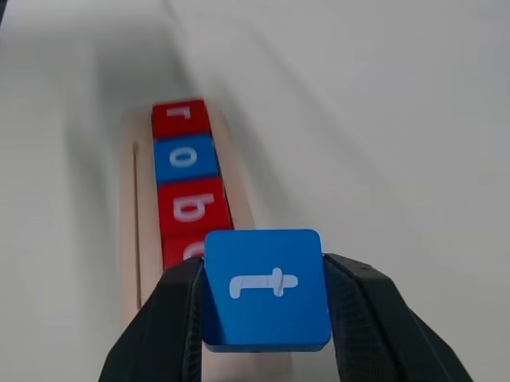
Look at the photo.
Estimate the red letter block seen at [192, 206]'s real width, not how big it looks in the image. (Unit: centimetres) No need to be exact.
3 cm
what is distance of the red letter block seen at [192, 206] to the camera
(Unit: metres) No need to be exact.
0.18 m
